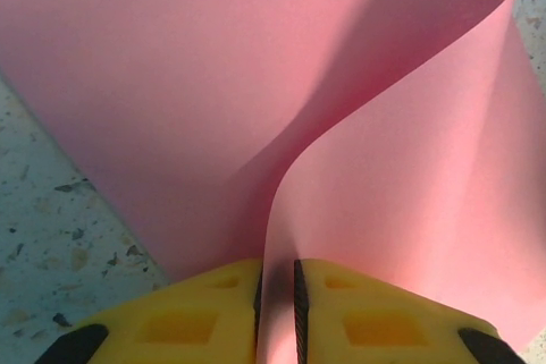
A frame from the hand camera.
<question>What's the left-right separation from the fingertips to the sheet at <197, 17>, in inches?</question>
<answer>0.6 inches left.</answer>
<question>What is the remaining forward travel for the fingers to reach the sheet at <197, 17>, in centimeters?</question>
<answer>1.3 centimeters.</answer>
